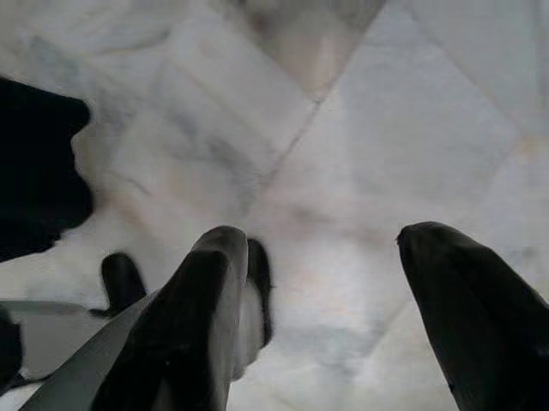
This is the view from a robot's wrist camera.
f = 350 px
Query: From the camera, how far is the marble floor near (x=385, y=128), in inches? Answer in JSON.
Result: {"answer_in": 23.4}
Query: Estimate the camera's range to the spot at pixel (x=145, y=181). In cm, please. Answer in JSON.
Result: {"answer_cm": 64.1}
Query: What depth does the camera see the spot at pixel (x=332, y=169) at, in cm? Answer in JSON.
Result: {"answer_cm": 60.4}
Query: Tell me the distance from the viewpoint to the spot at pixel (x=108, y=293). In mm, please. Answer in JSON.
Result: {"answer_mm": 614}
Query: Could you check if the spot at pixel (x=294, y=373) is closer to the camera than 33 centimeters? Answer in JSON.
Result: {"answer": false}
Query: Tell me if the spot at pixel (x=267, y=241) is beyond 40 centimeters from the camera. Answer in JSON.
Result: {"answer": true}
